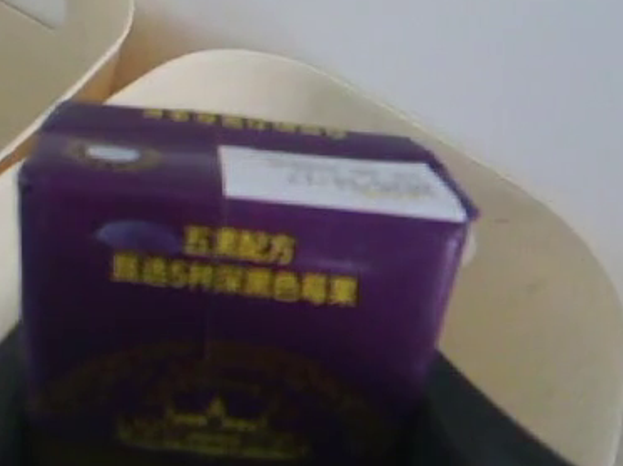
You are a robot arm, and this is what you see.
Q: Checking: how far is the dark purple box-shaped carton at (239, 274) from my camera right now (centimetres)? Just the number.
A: 7.8
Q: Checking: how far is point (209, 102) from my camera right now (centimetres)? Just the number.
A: 31.3
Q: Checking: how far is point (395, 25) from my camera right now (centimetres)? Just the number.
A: 29.2
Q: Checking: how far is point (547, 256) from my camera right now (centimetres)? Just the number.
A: 29.5
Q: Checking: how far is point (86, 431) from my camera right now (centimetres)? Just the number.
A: 8.3
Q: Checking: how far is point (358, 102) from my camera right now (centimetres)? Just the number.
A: 31.0
